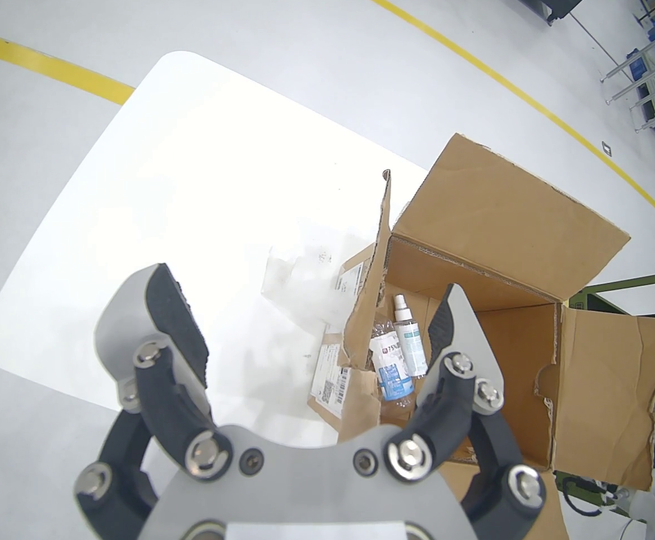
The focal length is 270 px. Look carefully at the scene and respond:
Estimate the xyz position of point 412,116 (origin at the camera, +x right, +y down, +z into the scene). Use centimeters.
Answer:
(48.7, -87.7, 154.2)

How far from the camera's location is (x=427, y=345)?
493 mm

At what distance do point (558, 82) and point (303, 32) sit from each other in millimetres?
2395

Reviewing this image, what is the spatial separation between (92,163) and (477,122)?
2.061 m

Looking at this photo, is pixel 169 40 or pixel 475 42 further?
pixel 475 42

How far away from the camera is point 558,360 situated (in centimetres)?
37.8

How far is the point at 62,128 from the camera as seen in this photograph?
89.2 cm

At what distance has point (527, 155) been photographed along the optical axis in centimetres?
185.5

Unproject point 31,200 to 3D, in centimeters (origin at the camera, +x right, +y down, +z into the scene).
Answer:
(-103.7, -24.5, 81.1)

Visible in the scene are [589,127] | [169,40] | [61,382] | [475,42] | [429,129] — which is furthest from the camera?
[589,127]

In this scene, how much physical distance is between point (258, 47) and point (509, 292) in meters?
1.571

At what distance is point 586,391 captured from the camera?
35.2 cm

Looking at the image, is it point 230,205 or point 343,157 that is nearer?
point 230,205

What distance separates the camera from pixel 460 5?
202.0 cm

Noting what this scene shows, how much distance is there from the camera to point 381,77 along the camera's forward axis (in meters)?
1.524

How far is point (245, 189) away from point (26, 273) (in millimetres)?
331

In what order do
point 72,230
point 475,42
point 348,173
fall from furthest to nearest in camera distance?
point 475,42, point 348,173, point 72,230

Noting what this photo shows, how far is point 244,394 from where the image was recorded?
37.7 centimetres

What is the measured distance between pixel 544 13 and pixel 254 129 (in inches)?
158.17

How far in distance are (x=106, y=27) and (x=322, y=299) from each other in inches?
63.22

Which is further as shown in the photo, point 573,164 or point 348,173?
point 573,164

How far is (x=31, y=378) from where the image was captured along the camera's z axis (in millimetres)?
292

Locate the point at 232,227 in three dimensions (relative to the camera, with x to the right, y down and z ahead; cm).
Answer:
(-15.3, -6.9, 42.4)
